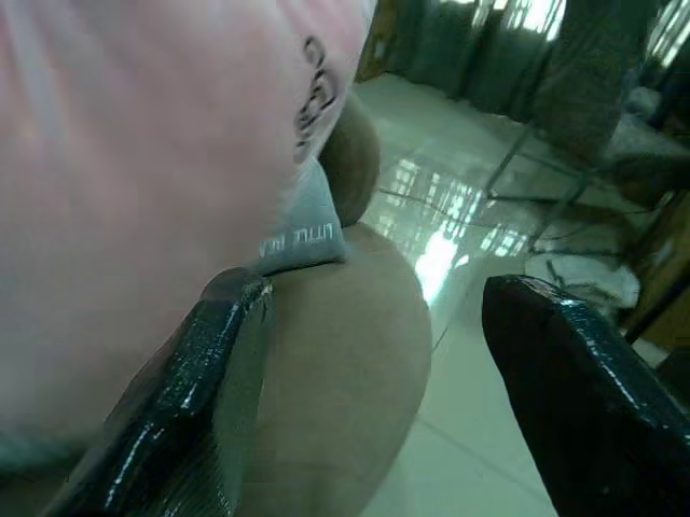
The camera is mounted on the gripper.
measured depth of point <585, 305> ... 77 millimetres
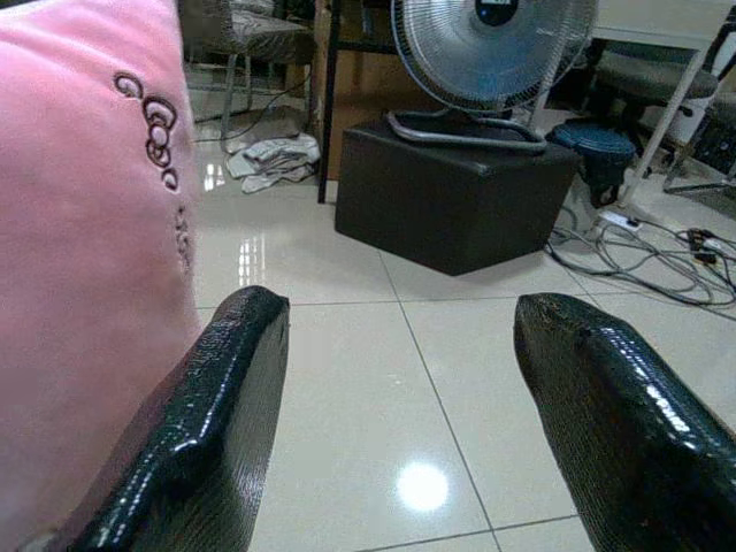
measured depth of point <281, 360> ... 95 millimetres
